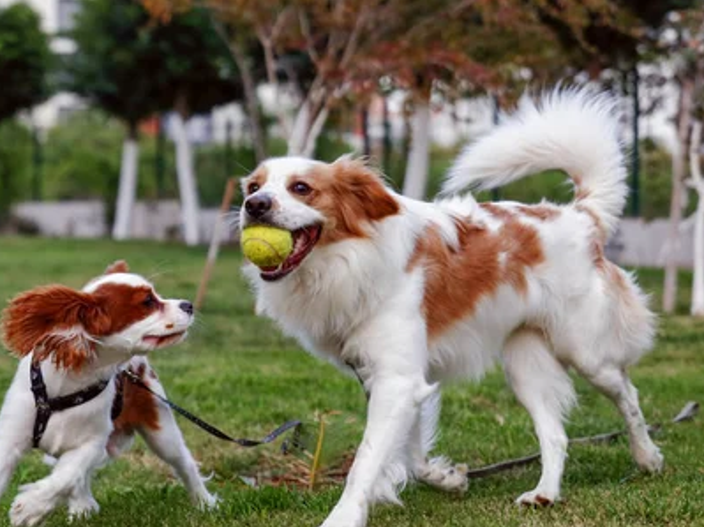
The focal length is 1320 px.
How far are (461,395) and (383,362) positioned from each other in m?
2.89

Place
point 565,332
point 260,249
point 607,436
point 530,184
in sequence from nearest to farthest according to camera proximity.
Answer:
point 260,249
point 565,332
point 607,436
point 530,184

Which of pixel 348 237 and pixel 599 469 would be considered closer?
pixel 348 237

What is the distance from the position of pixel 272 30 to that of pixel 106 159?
16315mm

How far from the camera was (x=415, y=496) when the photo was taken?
503 cm

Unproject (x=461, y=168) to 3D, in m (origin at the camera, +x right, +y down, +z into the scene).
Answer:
(0.45, -0.39, 5.46)

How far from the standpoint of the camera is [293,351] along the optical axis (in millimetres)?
9353

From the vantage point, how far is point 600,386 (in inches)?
208

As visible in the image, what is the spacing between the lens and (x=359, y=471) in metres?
4.37

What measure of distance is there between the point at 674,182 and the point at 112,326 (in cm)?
831

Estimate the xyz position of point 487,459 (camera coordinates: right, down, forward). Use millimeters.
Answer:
(599, 864, 5852)

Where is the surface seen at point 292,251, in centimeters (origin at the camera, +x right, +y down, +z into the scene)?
(-20, -4, 438)

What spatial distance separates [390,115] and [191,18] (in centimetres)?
508

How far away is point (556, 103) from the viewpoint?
5584mm

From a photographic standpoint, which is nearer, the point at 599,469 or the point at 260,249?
the point at 260,249

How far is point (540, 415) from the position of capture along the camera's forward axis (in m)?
5.05

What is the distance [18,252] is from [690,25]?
13.6 m

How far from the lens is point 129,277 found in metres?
4.48

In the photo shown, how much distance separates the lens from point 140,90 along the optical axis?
22914 millimetres

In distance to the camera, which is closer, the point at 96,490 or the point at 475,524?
the point at 475,524

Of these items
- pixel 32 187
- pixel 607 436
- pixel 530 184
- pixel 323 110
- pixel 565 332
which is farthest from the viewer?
pixel 32 187

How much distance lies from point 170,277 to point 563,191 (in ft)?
28.8

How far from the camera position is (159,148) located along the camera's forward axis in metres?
26.3
